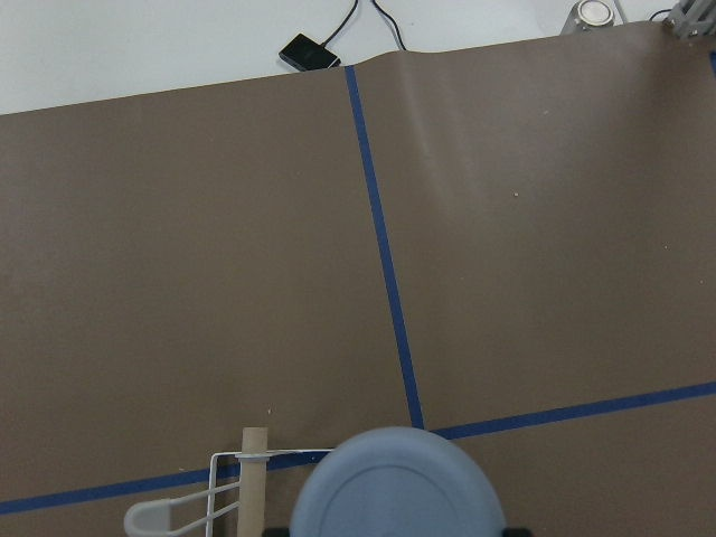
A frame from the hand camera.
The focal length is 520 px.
I need the actual distance from pixel 119,477 to pixel 195,359, not the on-screen one. [millimetres] Just the number. Answer: 114
Is pixel 119,477 farther from the camera than pixel 147,85? Write 1 for yes and 0 for no. Answer: 0
the depth at pixel 321,201? [millimetres] Just the number. Answer: 520
What's the range from the camera to pixel 272,415? [millimetres] Just the number. Answer: 454
